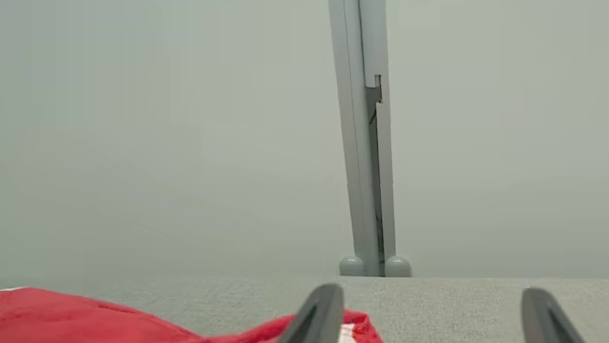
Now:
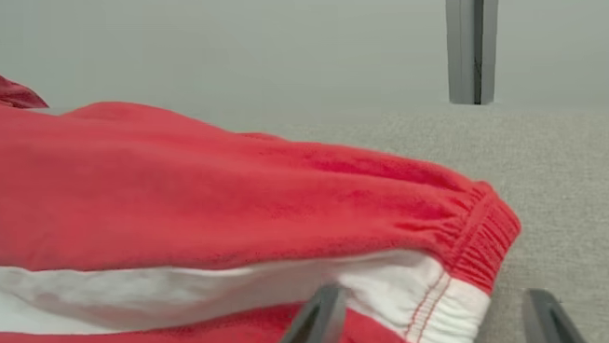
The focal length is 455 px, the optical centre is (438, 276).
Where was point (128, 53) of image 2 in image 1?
[36, 212]
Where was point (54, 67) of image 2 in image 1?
out of view
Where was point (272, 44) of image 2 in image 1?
[184, 206]
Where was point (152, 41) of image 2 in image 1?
[63, 201]
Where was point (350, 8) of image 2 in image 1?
[260, 178]
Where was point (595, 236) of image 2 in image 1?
out of view
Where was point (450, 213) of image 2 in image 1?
out of view
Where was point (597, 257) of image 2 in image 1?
out of view
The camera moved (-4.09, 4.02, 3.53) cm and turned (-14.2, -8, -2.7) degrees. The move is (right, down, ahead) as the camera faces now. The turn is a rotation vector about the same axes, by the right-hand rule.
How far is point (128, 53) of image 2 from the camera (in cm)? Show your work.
Match in image 1: (36, 212)
Lens distortion: too large to triangulate
Estimated depth ≈ 68.5 cm
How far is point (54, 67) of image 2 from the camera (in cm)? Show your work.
Match in image 1: out of view, so can't triangulate
Estimated depth ≈ 72.4 cm
